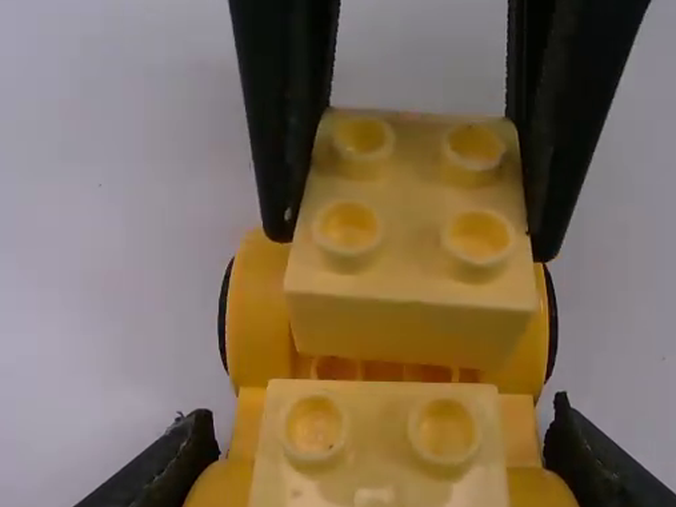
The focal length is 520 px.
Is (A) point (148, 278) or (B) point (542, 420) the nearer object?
(B) point (542, 420)

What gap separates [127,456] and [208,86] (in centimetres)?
12.2

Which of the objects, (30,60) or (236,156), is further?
(30,60)

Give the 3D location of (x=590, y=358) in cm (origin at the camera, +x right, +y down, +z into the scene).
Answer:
(5.6, 2.3, 11.2)

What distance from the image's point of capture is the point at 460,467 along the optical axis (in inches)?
2.38

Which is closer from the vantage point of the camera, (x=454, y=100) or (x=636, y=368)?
(x=636, y=368)

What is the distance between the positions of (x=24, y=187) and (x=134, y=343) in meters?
0.07

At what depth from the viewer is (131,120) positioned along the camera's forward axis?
172 mm

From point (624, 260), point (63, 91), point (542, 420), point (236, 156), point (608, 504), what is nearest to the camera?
point (608, 504)

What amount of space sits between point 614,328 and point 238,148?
11.5 cm

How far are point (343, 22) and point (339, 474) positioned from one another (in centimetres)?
17.9

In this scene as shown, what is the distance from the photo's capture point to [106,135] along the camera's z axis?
0.17 metres

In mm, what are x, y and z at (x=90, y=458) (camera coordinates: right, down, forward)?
(-50, 42, 108)

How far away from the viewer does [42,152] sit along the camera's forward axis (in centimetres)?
16.5

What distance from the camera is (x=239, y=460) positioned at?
76 mm

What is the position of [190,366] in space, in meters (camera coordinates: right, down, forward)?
(-0.033, 0.025, 0.119)

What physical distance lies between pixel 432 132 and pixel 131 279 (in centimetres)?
9.0

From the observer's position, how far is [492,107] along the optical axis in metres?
0.16

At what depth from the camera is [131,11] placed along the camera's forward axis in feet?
0.70

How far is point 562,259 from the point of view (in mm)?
128

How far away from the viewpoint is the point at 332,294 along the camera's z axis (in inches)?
2.63

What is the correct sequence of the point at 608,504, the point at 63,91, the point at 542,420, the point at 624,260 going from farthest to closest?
the point at 63,91 > the point at 624,260 > the point at 542,420 > the point at 608,504

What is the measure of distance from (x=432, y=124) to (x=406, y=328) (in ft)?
0.10
